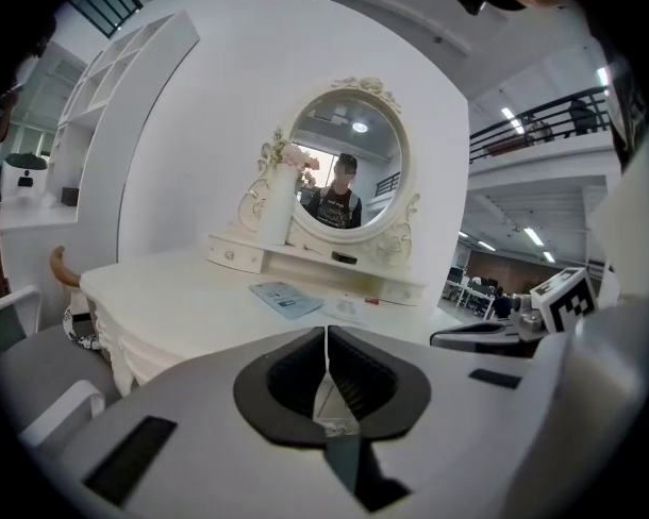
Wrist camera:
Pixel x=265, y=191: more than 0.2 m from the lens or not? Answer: yes
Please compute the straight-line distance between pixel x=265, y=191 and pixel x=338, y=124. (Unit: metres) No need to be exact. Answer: roughly 0.38 m
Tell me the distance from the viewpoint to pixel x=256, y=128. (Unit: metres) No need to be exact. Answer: It's 0.45 m away.
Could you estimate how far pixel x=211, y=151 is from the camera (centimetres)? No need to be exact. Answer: It's roughly 45 cm from the lens.
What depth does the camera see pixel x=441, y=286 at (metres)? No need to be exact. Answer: Looks like 0.70 m.
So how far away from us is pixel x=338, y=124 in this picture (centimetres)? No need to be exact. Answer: 50 cm or so.
